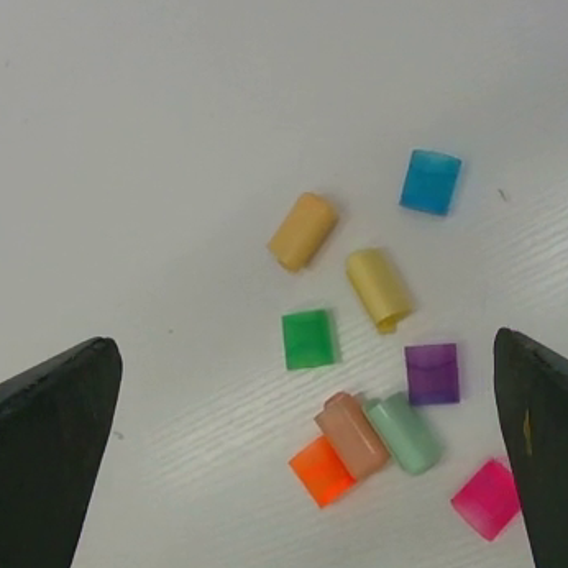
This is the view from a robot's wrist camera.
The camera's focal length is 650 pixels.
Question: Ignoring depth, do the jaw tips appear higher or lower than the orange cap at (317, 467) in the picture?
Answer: higher

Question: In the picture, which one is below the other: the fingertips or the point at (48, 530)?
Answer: the point at (48, 530)

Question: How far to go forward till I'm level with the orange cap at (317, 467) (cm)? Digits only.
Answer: 5.8

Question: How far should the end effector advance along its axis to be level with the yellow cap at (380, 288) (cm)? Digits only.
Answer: 12.6

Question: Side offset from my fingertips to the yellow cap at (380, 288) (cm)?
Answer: right: 3.3

